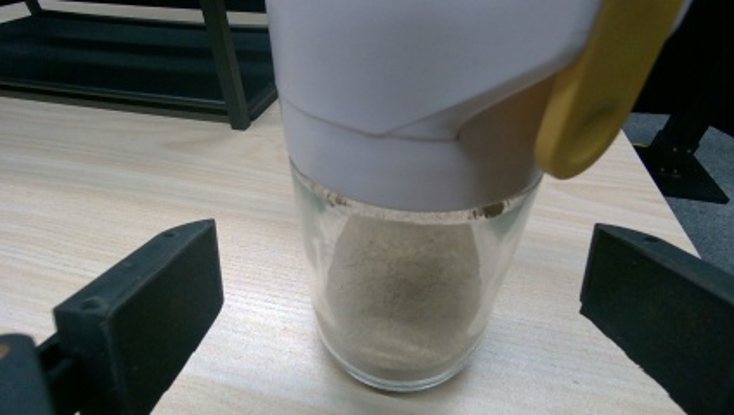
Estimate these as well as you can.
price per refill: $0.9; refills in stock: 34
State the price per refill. $0.9
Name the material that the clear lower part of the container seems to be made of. Clear glass
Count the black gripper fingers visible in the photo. There are two black gripper fingers.
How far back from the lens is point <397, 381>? about 12.3cm
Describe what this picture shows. A clear container of greyish-brown powder with a white top and a yellow lever stands on a light wood-grain table between two black gripper fingers.
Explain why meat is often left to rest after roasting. Resting lets the juices settle back through the meat, so less runs out when it is carved.
